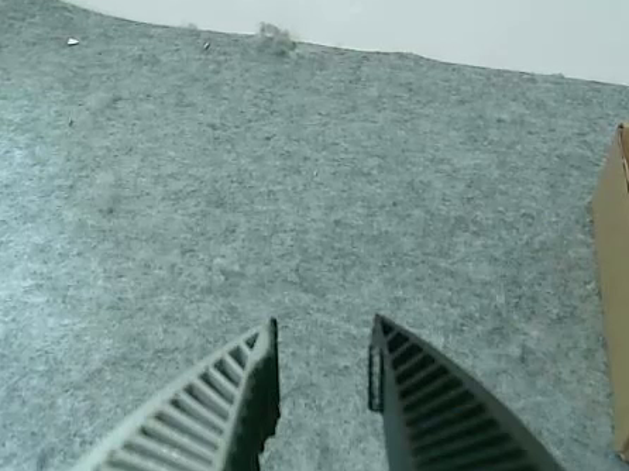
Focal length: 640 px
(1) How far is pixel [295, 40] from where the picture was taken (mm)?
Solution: 501 mm
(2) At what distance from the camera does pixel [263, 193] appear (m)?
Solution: 0.358 m
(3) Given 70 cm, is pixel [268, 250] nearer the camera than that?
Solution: Yes
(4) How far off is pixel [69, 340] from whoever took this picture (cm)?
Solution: 28.4 cm
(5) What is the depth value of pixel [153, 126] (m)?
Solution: 0.415 m
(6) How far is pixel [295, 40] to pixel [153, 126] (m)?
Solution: 0.149 m
